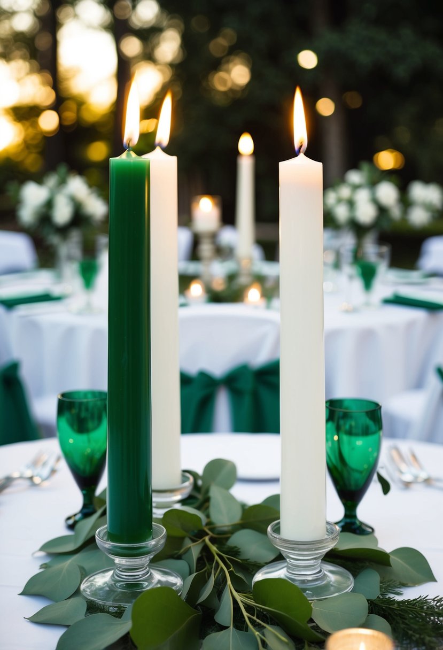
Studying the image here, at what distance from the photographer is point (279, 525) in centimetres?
76

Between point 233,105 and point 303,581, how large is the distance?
14762 mm

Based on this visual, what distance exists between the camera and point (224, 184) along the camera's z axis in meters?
17.1

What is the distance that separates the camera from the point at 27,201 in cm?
333

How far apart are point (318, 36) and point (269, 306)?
11.4m

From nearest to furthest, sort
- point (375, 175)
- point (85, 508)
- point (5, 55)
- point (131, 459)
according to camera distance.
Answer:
point (131, 459)
point (85, 508)
point (375, 175)
point (5, 55)

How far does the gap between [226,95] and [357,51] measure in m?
3.29

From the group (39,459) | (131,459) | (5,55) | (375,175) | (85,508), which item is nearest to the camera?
(131,459)

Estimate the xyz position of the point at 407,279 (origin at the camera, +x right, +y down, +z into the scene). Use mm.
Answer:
(868, -210, 3363)

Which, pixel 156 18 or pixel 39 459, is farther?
pixel 156 18

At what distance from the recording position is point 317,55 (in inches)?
484

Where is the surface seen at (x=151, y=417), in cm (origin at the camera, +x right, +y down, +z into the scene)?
(-8, 10, 78)

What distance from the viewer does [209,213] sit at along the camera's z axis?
3.29 metres

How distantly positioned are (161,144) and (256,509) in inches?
18.3

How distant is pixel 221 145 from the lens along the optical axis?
49.0ft

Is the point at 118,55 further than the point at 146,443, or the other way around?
the point at 118,55

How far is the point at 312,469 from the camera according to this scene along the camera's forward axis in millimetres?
721

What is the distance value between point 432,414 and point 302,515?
1764mm

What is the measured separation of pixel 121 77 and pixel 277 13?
319cm

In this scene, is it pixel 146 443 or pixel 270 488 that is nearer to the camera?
pixel 146 443

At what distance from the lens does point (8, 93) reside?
18.0m

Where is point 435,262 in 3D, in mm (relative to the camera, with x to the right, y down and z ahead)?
(1553, -452, 5250)

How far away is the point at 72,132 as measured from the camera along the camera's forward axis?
66.7 feet
